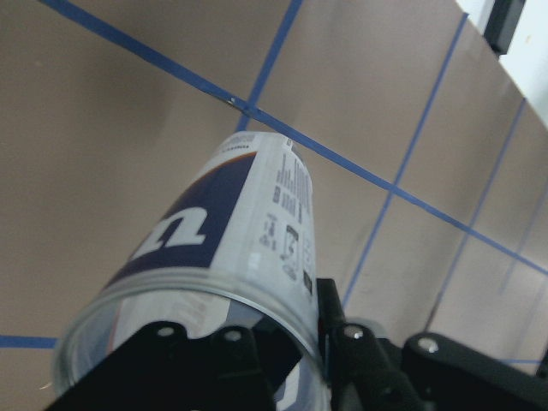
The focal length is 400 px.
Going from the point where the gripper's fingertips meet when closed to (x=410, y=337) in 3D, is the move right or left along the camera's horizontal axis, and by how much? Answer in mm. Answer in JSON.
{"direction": "right", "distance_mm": 24}

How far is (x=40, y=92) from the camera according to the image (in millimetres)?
255

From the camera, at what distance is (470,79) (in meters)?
0.55

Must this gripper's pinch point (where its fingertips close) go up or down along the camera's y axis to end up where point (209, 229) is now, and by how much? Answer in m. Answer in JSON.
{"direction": "up", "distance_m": 0.029}

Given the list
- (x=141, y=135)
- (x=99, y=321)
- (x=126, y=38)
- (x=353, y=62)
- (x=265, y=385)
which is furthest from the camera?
(x=353, y=62)

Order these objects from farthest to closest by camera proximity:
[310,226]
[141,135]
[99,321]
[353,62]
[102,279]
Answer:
[353,62] > [102,279] > [141,135] > [310,226] > [99,321]

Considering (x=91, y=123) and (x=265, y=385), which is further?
(x=91, y=123)

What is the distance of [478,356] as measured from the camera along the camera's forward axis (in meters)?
0.10

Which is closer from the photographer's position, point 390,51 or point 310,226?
point 310,226

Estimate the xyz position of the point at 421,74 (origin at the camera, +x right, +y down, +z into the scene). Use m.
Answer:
(0.174, -0.160, 0.494)

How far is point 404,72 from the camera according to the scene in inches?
18.86

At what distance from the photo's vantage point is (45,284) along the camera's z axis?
0.985 feet

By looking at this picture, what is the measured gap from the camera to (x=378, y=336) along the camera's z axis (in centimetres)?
11.6

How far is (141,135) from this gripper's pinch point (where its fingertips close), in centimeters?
21.1

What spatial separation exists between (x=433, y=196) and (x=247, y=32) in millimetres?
390

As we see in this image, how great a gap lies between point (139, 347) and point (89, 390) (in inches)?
0.70

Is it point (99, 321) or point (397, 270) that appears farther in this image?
point (397, 270)

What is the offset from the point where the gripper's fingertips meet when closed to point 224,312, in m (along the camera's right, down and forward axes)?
(-0.041, 0.019, 0.056)

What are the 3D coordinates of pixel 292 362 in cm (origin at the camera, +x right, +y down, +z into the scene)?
(0.4, 4.9, 12.3)

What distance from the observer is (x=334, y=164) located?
46.6 centimetres

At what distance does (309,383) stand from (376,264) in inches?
17.72

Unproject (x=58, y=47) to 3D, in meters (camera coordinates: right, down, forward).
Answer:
(-0.140, -0.099, 0.252)

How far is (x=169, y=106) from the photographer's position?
314 millimetres

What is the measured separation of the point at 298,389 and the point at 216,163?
0.12 metres

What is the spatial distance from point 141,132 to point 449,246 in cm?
54.2

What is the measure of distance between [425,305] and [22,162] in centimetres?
62.1

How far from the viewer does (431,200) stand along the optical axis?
0.60 meters
